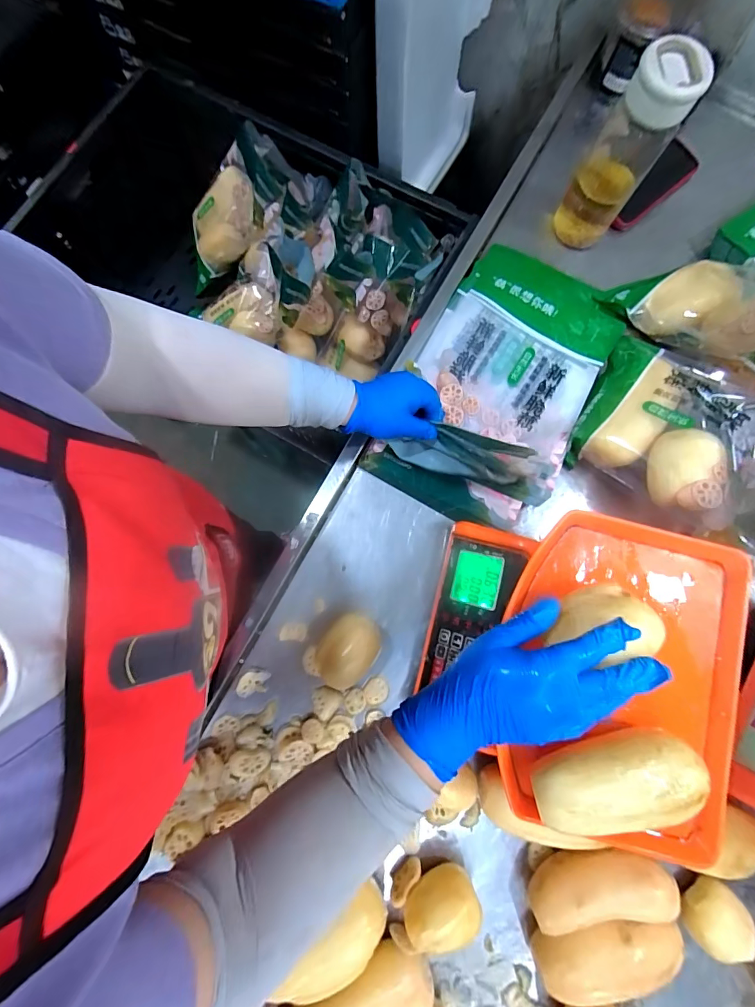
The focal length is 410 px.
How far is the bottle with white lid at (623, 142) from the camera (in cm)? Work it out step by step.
Endpoints: (696, 39), (570, 248)
Physical size ≈ 30.0 cm
Size in pixels = √((696 - 570)² + (248 - 39)²) = 244 px
Distance from the camera = focal length × physical size / size in pixels = 410 × 30.0 / 244 = 50.4 cm
